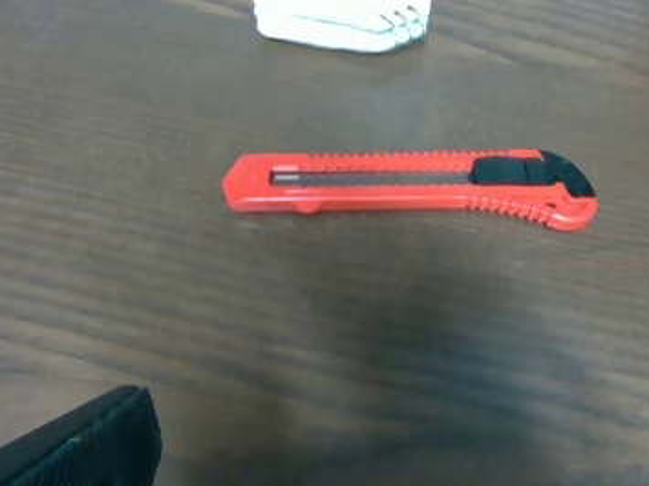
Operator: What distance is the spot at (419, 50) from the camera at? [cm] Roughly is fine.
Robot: 28 cm
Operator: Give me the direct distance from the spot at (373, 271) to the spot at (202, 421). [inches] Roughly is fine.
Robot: 3 in
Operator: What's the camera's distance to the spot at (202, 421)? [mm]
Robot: 197 mm
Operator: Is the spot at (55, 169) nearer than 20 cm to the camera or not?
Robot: nope
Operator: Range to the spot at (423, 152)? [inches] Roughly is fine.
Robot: 10 in
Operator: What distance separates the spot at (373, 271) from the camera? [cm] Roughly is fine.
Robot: 22 cm
